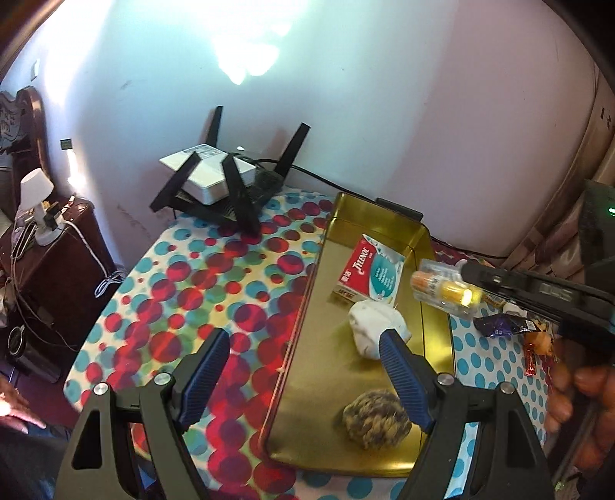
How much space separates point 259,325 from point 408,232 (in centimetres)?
26.5

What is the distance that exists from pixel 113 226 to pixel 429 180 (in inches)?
35.74

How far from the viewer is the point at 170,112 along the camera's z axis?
0.34 meters

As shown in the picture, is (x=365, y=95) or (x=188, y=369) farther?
(x=365, y=95)

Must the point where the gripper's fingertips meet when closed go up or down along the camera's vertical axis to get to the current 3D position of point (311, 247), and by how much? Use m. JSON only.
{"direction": "up", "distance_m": 0.059}

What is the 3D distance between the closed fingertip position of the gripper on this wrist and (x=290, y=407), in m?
0.10

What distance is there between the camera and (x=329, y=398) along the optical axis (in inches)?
7.32

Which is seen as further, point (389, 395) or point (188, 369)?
point (389, 395)

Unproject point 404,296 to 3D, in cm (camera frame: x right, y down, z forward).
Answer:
(13.2, 4.0, 28.7)

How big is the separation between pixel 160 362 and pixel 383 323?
8.03 inches

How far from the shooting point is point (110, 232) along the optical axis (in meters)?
0.63

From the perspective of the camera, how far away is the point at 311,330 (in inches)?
9.05

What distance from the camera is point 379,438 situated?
0.13 m

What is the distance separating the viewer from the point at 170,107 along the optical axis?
1.091ft

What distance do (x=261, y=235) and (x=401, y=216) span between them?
0.21 metres

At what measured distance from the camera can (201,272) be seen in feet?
0.81

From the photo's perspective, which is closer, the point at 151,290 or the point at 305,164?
the point at 151,290

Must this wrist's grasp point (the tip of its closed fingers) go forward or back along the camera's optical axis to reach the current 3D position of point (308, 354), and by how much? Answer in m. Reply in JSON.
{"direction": "forward", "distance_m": 0.080}

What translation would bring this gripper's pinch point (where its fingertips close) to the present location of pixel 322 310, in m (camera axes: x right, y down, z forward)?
(0.020, 0.013, 0.119)

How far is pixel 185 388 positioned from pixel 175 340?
0.487 feet

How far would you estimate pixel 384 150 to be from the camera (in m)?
0.35

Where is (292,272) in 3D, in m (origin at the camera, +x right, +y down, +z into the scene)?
(-0.013, 0.008, 0.279)

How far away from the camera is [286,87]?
0.983 feet

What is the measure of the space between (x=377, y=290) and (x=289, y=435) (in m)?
0.17

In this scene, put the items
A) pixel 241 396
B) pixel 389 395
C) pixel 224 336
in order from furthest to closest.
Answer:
pixel 241 396, pixel 389 395, pixel 224 336

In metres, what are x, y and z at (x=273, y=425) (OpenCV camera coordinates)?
(-0.024, 0.130, 0.160)

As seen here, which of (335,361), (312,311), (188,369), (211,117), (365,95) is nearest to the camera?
(188,369)
